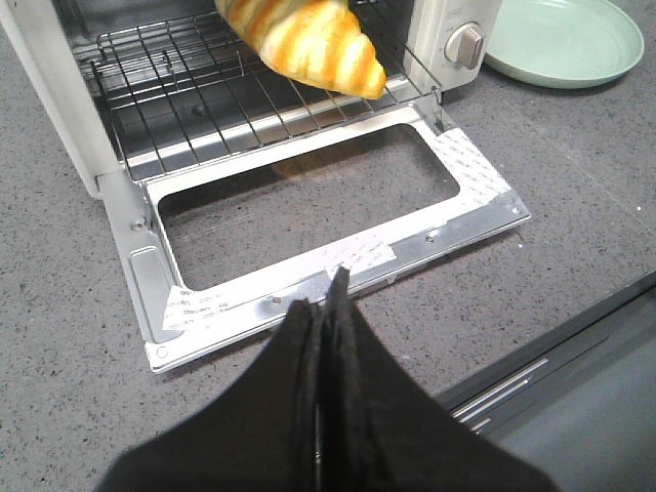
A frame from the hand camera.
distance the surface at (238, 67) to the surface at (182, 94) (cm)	6.2
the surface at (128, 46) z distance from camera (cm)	47.9
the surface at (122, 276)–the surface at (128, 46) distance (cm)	23.4
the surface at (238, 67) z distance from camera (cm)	47.0
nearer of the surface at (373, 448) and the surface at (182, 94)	surface at (373, 448)
